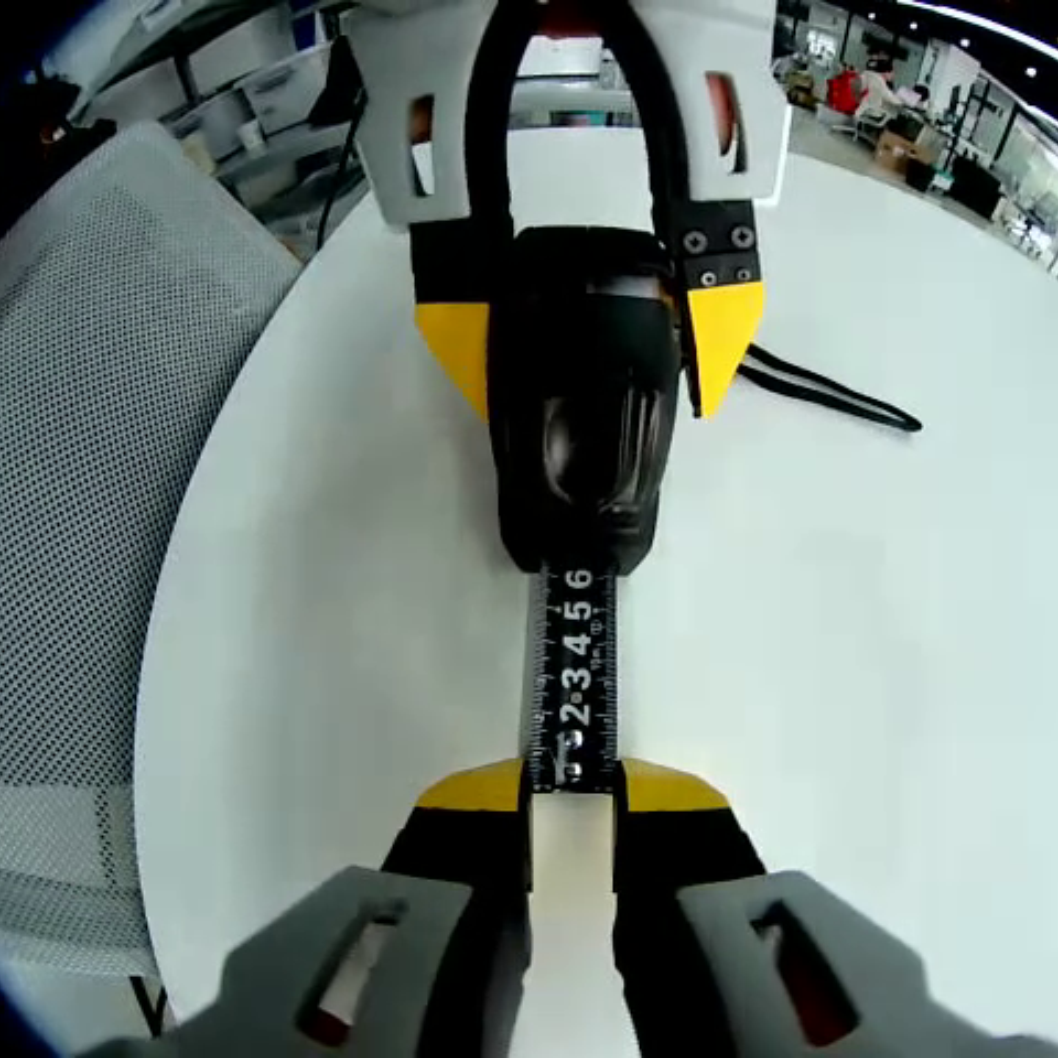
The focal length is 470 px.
In reality, the black tape measure is 2 cm wide.
In camera coordinates, the black tape measure has a depth of 12 cm.
